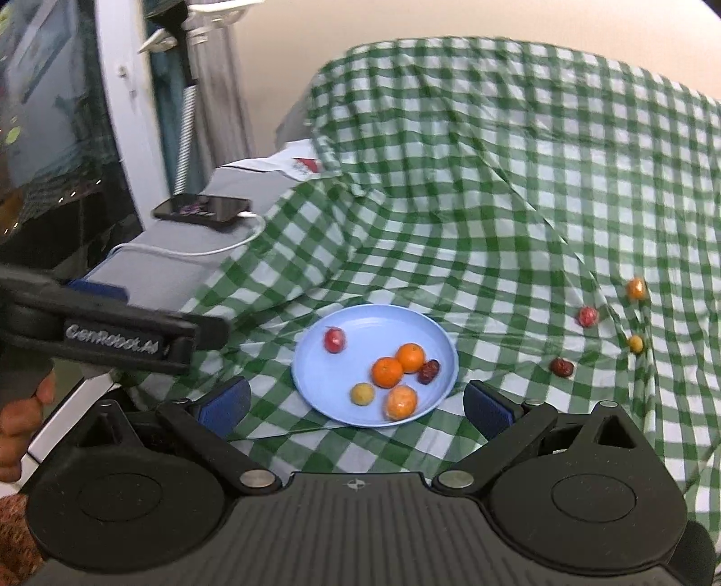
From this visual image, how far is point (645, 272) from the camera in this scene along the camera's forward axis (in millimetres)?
480

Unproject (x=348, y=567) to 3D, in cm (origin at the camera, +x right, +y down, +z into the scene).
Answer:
(-0.1, 3.7, 3.7)

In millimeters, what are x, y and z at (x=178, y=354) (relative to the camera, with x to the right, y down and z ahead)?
(-74, 21, 123)

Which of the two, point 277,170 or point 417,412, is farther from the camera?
point 277,170

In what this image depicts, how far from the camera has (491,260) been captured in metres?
0.580

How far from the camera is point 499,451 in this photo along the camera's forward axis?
6.5 cm

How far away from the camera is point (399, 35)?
670 mm

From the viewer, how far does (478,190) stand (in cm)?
58.5

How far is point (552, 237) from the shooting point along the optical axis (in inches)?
20.03

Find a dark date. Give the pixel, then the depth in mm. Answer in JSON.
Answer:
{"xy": [561, 366], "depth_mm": 372}

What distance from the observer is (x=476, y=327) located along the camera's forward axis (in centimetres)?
46.3

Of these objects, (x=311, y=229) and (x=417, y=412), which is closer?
(x=417, y=412)

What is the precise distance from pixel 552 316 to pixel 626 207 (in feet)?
1.035

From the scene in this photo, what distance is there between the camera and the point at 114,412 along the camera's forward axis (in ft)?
0.226

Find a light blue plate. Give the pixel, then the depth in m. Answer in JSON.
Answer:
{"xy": [361, 316], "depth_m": 0.477}

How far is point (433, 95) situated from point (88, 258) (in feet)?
4.889

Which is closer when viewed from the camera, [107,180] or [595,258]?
[595,258]

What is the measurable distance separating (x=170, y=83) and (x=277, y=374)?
0.888 meters

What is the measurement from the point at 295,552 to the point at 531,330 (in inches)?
19.14
